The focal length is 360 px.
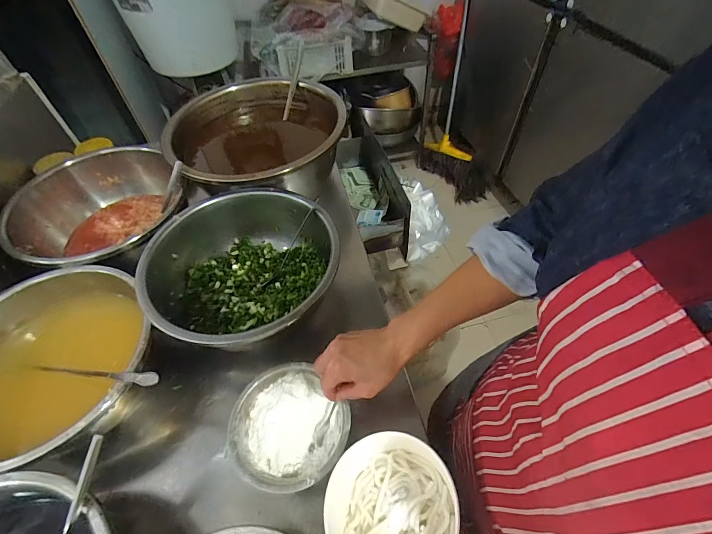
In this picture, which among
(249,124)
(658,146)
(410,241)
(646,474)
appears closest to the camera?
(646,474)

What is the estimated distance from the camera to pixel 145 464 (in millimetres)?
584

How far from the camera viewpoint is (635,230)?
18.1 centimetres

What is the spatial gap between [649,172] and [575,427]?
0.144 m

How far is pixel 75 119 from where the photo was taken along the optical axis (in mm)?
1692

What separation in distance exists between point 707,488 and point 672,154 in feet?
0.509

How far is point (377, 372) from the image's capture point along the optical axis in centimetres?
39.5

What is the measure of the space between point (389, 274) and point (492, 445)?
31.00 inches

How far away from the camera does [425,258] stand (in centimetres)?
110.7

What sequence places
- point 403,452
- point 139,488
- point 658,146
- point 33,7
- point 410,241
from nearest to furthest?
point 658,146
point 403,452
point 139,488
point 410,241
point 33,7

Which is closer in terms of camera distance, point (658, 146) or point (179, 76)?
point (658, 146)

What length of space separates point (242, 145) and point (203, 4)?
745mm

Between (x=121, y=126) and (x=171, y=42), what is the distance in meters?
0.415

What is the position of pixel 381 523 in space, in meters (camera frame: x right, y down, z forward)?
(0.025, 0.256, 0.360)

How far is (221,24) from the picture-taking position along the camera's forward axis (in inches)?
53.36

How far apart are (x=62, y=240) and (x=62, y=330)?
0.198 meters

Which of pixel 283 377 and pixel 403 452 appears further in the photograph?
pixel 283 377

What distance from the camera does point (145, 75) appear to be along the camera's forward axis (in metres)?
1.835

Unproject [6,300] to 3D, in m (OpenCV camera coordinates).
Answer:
(-0.468, 0.045, 0.488)

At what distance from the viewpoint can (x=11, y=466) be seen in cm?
38.8

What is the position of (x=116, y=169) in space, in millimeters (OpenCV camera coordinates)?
(-487, -199, 732)

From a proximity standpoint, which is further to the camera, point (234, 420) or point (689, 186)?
point (234, 420)

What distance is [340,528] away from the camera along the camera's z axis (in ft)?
1.229
